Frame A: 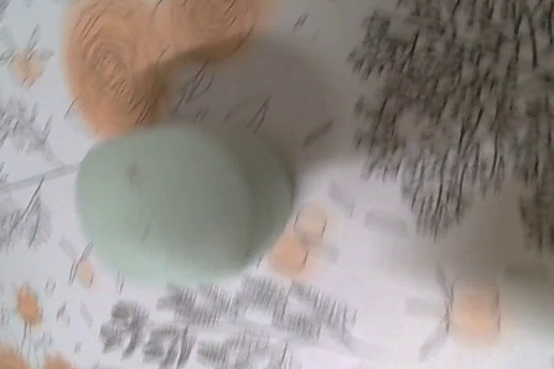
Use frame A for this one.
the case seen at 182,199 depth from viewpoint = 11.8 centimeters
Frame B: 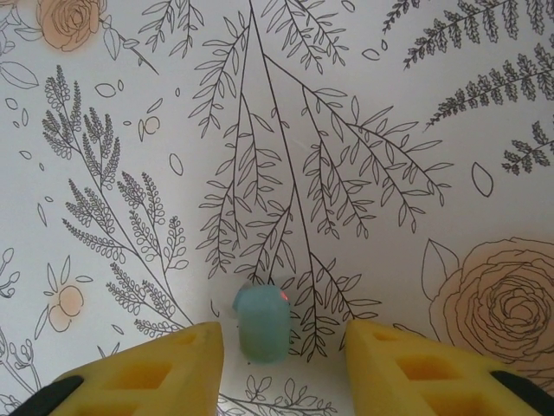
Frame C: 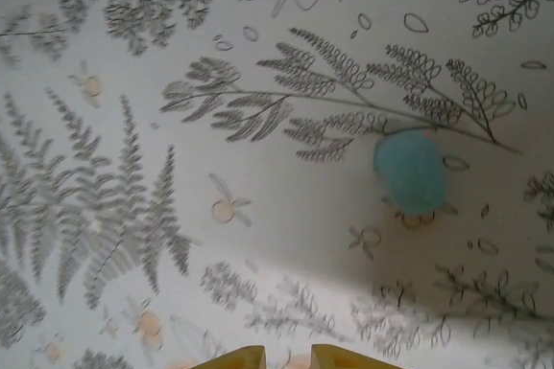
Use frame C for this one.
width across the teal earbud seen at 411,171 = 1.5 centimeters
